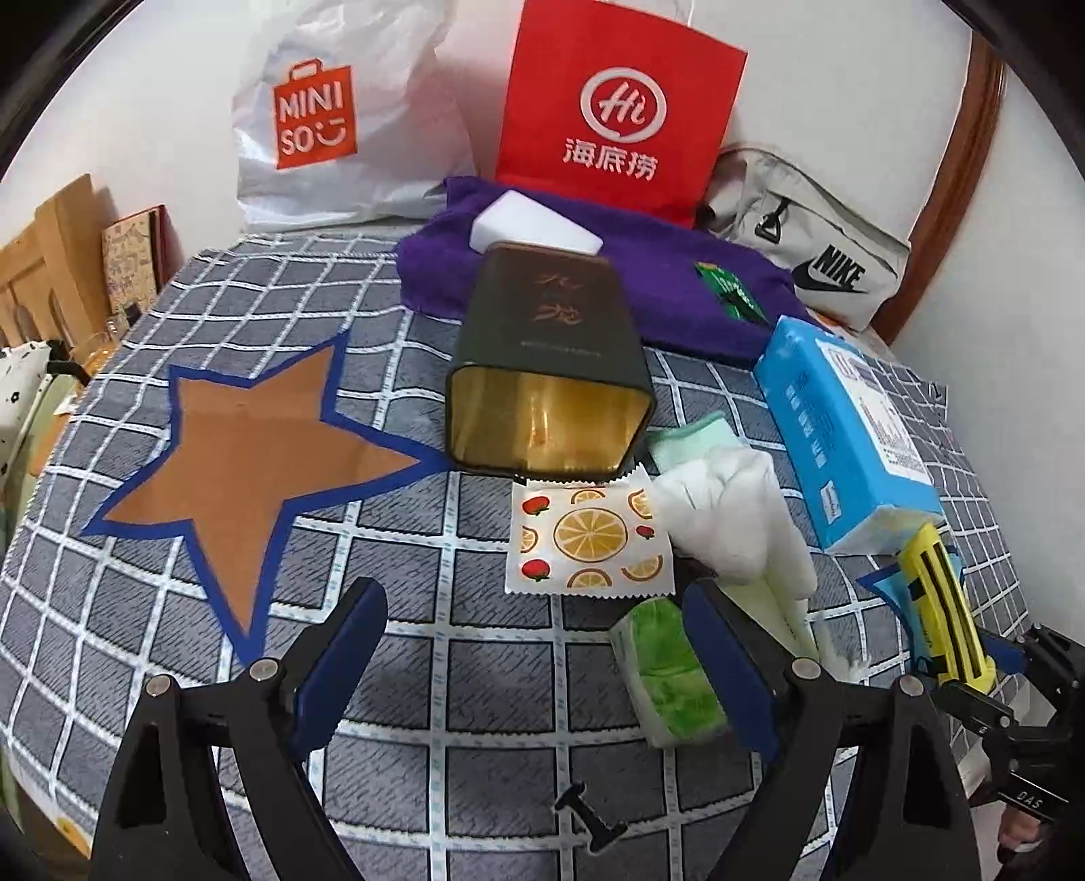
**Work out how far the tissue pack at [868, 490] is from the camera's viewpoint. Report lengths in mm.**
I'd estimate 163 mm.

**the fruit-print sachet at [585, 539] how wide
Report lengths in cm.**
Just about 6.3 cm.

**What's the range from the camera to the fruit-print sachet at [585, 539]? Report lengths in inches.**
The fruit-print sachet at [585, 539] sits about 6.4 in away.

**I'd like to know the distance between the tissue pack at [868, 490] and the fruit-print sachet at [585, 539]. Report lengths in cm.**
That's roughly 15.1 cm.

